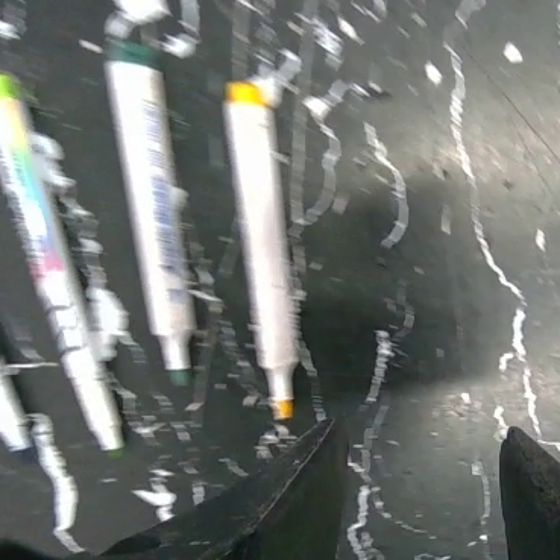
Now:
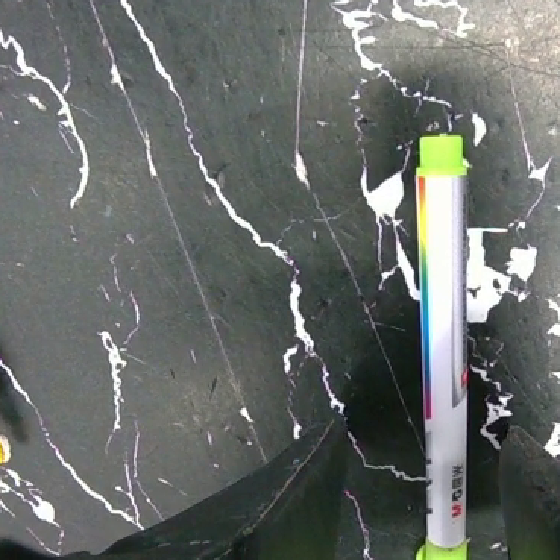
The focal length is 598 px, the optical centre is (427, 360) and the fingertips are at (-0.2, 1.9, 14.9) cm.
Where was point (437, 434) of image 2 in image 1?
out of view
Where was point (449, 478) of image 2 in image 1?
out of view
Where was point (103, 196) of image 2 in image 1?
[408, 241]
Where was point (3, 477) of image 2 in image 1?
[271, 431]
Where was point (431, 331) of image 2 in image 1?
out of view
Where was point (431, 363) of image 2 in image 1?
out of view
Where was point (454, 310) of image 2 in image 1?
out of view
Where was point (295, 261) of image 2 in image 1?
[524, 297]
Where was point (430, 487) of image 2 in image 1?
out of view
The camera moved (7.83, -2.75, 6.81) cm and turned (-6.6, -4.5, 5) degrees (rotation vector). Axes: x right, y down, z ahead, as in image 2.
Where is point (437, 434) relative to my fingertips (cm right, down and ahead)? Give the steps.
Same point in image 1: out of view, so can't triangulate
Depth ≈ 14.3 cm
Right of the camera = (x - centre x) × depth / focal length = (437 - 427) × 14.3 / 598 = 0.2 cm
Down from the camera = (y - centre y) × depth / focal length = (434 - 360) × 14.3 / 598 = 1.8 cm
Offset = (right, down, depth) - fingertips = (0.2, 1.8, 14.3) - (-0.2, 1.9, 14.9) = (0.4, -0.1, -0.6) cm
Between the fingers? yes
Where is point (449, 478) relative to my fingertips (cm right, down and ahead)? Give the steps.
Same point in image 1: out of view, so can't triangulate
Depth ≈ 14.8 cm
Right of the camera = (x - centre x) × depth / focal length = (449 - 427) × 14.8 / 598 = 0.5 cm
Down from the camera = (y - centre y) × depth / focal length = (478 - 360) × 14.8 / 598 = 2.9 cm
Offset = (right, down, depth) - fingertips = (0.5, 2.9, 14.8) - (-0.2, 1.9, 14.9) = (0.7, 1.0, -0.1) cm
Between the fingers? yes
